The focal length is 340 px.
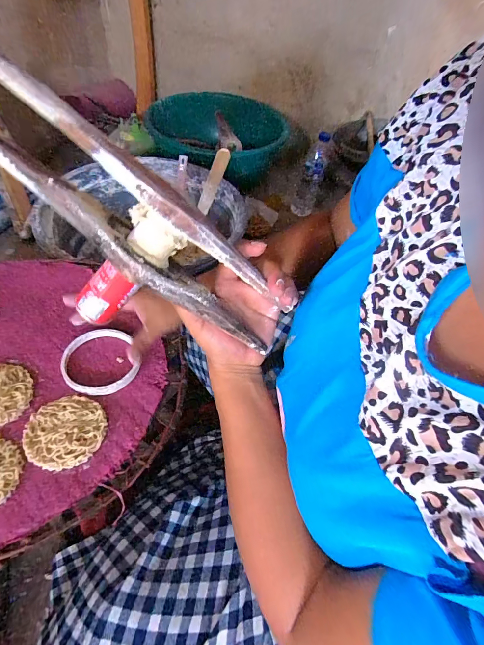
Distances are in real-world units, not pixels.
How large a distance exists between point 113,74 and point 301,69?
0.666 metres

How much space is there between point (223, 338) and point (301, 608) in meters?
0.208

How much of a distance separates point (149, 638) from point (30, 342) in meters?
0.330

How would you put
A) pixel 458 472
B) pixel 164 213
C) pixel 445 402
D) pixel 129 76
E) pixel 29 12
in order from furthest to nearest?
pixel 129 76 → pixel 29 12 → pixel 164 213 → pixel 445 402 → pixel 458 472

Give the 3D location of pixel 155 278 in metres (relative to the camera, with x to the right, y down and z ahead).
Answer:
(-0.065, -0.033, 0.252)

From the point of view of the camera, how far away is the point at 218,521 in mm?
381

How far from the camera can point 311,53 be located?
95.1 cm

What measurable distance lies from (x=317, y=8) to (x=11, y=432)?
1.165 meters

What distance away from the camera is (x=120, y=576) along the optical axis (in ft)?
1.133

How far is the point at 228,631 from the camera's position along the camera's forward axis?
31.3 cm

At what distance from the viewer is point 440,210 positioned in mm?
223

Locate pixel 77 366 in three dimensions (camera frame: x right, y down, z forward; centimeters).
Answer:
(-19.9, 5.2, 40.9)

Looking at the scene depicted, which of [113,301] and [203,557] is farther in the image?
[203,557]

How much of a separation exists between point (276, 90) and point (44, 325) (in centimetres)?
100.5

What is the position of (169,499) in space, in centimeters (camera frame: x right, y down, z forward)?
(-8.7, 20.9, 41.2)

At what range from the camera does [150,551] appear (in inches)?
13.97

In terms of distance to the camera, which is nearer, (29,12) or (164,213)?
(164,213)

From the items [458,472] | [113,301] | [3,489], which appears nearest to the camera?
[458,472]

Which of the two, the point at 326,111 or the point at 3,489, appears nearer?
the point at 3,489

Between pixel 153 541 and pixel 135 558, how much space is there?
0.074ft

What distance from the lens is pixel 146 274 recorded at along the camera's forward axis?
9.72 inches

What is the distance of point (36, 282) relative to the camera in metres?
0.477

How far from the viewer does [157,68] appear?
103.0 cm
